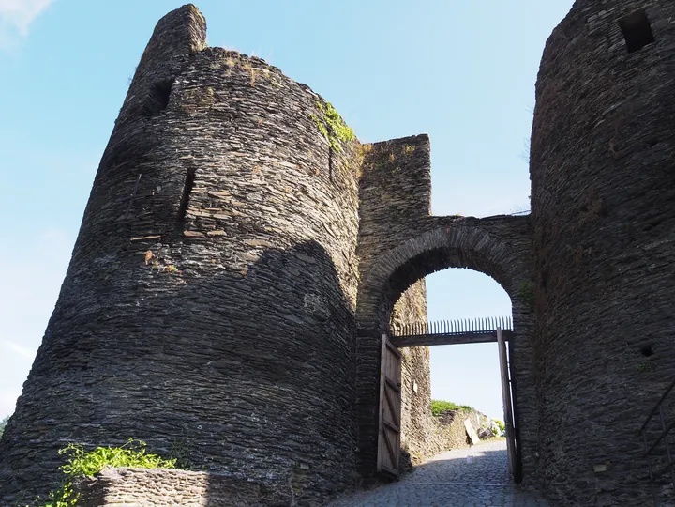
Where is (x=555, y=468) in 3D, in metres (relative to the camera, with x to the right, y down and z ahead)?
(2.80, 2.77, 7.93)

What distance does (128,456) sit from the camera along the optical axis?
288 inches

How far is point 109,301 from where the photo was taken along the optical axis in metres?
8.67

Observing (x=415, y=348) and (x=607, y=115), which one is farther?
(x=415, y=348)

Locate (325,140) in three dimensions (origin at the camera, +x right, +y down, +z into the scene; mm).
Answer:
(-223, -2146, 11719)

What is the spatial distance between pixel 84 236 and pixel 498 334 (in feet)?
22.9

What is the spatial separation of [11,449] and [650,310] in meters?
7.97

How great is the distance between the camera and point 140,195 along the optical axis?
379 inches

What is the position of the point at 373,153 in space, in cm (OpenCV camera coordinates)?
(79, -217, 1341)

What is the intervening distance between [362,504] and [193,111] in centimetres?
678

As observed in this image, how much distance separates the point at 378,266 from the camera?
11.9 m

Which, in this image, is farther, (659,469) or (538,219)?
(538,219)

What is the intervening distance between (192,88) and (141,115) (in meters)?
1.03

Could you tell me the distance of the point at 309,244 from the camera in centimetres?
1025

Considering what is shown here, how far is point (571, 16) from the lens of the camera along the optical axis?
959 centimetres

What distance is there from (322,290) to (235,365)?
231 cm

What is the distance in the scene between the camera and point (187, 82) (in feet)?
35.3

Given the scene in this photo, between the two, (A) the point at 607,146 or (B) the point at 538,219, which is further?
(B) the point at 538,219

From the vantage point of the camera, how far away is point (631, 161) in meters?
7.72

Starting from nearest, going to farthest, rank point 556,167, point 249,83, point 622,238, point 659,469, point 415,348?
point 659,469 < point 622,238 < point 556,167 < point 249,83 < point 415,348

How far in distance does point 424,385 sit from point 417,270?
13.9ft

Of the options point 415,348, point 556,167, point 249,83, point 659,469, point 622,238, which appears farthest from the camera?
point 415,348

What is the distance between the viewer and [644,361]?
22.2ft
